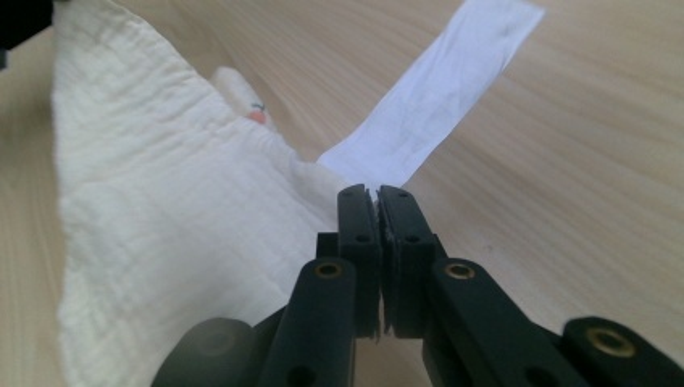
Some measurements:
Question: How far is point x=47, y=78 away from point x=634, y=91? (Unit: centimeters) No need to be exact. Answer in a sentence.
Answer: My estimate is 47 cm.

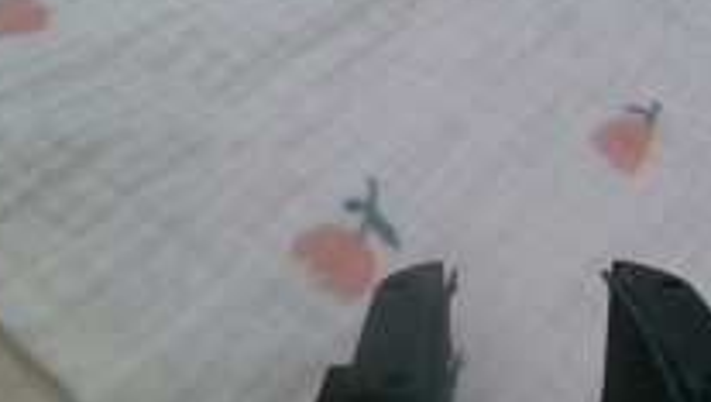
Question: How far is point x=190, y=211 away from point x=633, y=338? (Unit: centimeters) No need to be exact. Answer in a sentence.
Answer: My estimate is 10 cm.

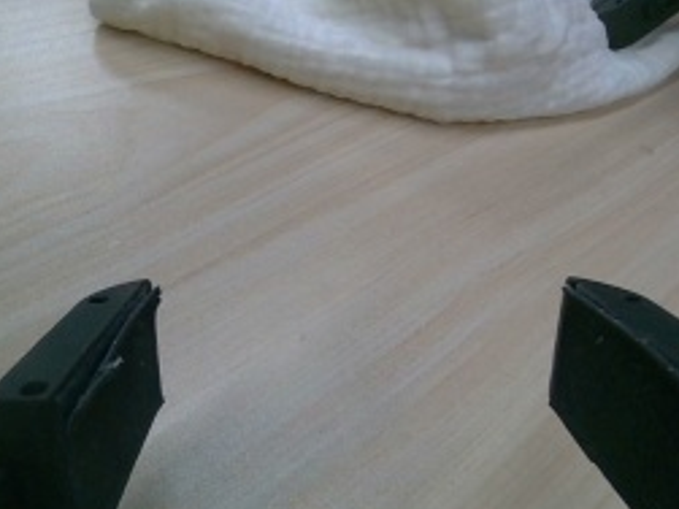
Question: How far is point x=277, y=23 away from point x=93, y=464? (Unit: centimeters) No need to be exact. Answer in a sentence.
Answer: My estimate is 18 cm.

